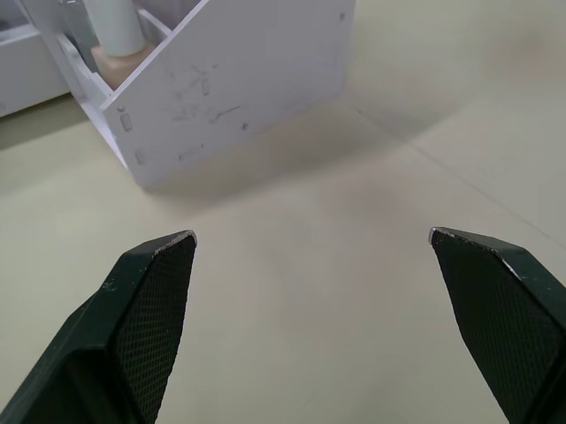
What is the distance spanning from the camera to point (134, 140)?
0.209m

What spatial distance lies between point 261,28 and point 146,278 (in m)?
0.193

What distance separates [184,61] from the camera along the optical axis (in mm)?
196

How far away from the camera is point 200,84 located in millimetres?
212

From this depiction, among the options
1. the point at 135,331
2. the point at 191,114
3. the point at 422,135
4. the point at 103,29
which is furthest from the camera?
the point at 422,135

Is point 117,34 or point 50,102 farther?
point 50,102

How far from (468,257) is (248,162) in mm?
188

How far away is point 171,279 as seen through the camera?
0.080m

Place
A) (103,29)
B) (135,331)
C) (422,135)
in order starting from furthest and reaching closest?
1. (422,135)
2. (103,29)
3. (135,331)

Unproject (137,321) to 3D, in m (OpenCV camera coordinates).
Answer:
(-0.026, 0.020, 0.062)

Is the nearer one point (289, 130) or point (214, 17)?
point (214, 17)

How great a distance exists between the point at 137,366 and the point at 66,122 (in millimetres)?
280

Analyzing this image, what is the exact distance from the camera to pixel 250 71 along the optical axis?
0.755 ft

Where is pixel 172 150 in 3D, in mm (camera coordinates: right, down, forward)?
(-74, -38, 231)

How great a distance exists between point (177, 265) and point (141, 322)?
0.022 m

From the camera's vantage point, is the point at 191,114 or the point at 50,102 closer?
the point at 191,114

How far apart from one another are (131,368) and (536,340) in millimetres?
71

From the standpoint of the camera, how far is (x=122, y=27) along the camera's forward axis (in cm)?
18.7

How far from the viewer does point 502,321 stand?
70mm

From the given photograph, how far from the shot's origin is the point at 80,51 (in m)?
0.236

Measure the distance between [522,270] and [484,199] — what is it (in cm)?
18.8

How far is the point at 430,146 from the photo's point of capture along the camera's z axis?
0.264 m

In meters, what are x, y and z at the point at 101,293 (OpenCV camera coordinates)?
(-0.033, 0.015, 0.062)
